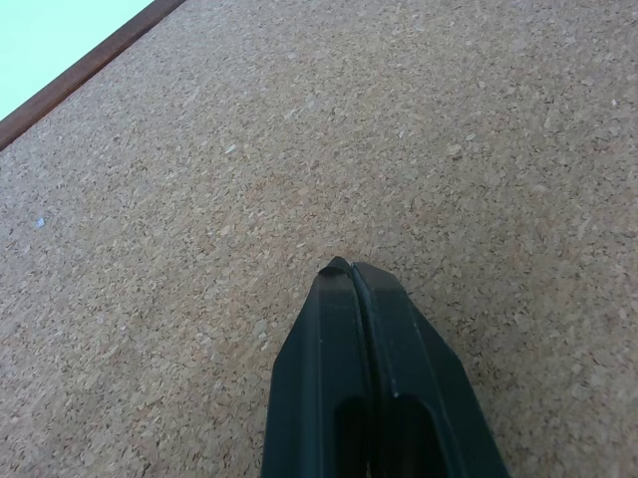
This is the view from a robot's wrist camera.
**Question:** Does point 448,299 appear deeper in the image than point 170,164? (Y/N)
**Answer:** N

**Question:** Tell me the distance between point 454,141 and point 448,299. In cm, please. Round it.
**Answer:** 5 centimetres

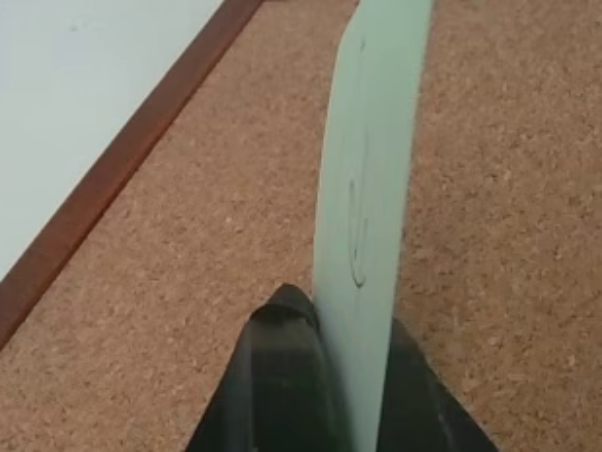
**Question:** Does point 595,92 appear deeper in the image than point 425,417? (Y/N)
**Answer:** Y

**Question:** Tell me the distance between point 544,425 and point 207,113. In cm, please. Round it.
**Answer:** 16 centimetres

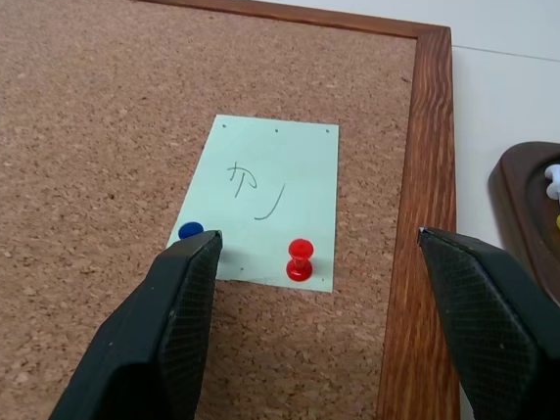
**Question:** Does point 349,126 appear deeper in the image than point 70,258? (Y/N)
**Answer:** Y

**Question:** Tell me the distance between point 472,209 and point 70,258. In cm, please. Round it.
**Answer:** 14 centimetres

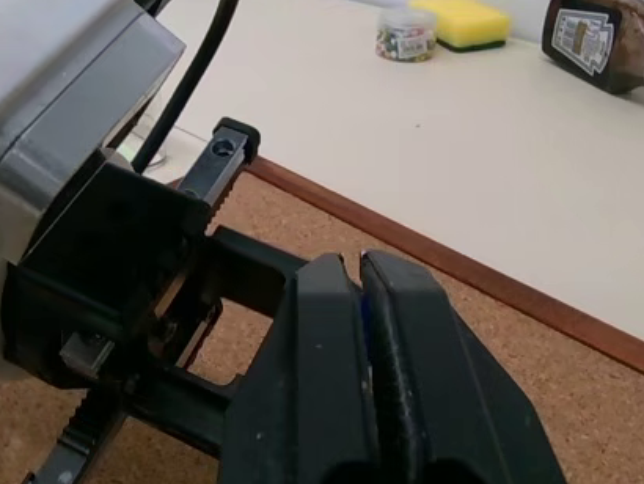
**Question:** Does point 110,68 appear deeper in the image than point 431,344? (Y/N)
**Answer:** Y

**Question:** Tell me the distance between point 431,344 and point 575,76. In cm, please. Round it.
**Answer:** 59 centimetres

